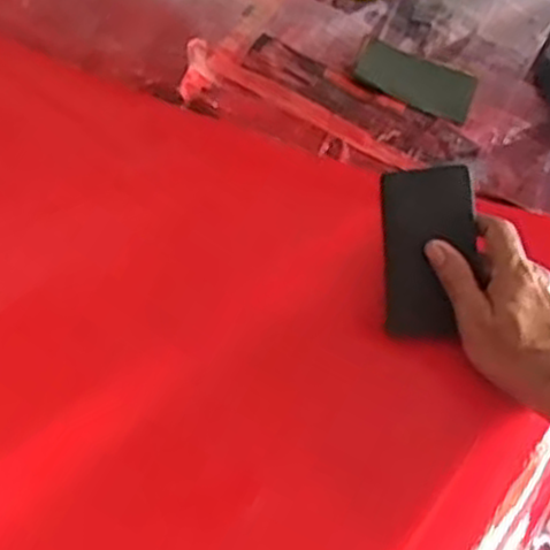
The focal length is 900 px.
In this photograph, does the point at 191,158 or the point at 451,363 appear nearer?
the point at 451,363

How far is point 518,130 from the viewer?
0.85 metres

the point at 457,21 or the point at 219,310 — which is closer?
the point at 219,310

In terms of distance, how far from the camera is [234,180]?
2.453ft

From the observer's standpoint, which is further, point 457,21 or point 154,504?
point 457,21

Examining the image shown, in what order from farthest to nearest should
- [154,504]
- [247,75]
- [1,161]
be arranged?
1. [247,75]
2. [1,161]
3. [154,504]

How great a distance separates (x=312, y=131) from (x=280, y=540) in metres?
0.36

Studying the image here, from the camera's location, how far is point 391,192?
26.57 inches

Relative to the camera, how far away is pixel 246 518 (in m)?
0.65

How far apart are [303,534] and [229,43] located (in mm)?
459

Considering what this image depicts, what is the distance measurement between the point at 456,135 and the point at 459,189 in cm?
19.4

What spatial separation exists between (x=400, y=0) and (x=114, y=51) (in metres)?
0.29

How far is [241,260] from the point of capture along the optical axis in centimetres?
69.8

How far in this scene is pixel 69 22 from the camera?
884mm

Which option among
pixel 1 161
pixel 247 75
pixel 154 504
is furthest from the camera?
pixel 247 75

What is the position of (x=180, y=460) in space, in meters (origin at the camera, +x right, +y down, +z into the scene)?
(-0.067, 0.130, 0.647)

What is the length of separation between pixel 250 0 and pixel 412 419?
0.46m

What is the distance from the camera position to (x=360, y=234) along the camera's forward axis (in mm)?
736

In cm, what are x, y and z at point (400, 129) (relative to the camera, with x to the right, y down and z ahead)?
(11.7, -13.5, 82.6)

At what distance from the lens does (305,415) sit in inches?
26.02

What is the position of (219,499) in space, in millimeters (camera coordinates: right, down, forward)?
(-39, 157, 645)

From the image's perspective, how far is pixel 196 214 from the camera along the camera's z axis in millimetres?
715

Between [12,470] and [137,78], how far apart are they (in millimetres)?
387
